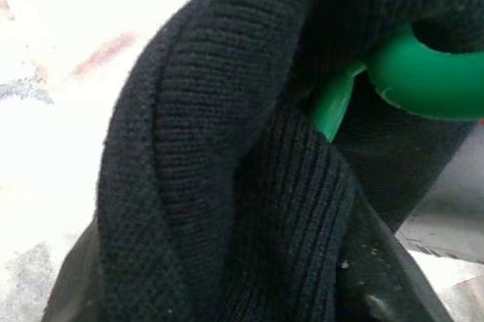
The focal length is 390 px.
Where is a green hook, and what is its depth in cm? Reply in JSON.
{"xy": [426, 82], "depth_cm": 5.8}
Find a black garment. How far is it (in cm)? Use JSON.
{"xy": [241, 259], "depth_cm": 6.7}
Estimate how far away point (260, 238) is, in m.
0.066
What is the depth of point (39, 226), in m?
0.737
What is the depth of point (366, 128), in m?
0.085
